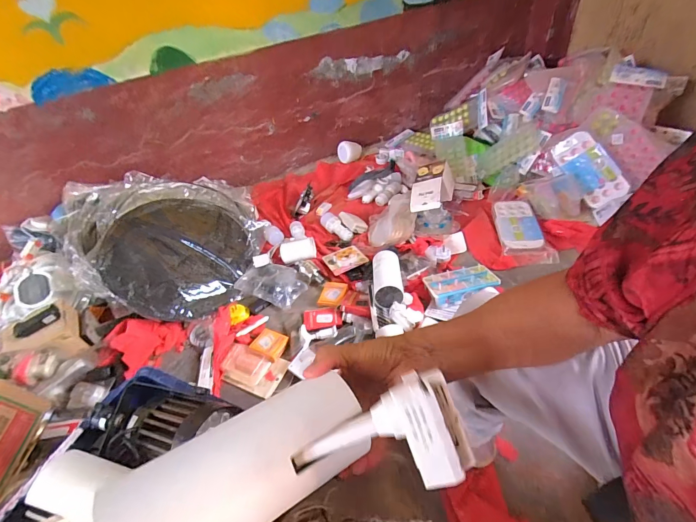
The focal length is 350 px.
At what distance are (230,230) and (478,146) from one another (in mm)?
1069

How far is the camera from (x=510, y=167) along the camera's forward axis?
1298mm

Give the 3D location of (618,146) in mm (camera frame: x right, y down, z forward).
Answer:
(889, -376, 1139)

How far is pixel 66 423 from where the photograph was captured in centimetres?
83.8

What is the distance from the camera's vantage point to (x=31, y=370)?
83.2 cm

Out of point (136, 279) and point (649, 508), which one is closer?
point (649, 508)

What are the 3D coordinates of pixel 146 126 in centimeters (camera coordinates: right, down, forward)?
(-72.7, -48.3, 124.8)

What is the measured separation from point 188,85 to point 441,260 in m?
1.07

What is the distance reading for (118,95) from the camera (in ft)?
3.84

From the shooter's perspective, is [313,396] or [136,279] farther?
[136,279]

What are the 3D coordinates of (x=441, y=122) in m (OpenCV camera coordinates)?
(0.450, -0.665, 1.660)

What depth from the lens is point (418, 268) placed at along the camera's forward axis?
1078 millimetres

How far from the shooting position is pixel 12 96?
3.572 ft

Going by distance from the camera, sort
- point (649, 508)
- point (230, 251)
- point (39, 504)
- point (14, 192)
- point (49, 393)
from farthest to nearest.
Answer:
point (14, 192), point (230, 251), point (49, 393), point (39, 504), point (649, 508)

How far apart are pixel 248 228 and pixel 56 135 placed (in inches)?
28.84

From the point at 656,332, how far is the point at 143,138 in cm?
150.4

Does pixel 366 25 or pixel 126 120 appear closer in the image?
pixel 126 120

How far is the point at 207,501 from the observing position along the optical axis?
21.7cm

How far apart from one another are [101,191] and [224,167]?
0.45m

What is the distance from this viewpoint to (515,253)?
1.08m

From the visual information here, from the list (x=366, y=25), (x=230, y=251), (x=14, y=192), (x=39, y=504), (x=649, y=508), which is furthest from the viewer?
(x=366, y=25)

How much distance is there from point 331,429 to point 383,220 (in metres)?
0.99

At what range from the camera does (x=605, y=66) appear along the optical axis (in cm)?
127.5
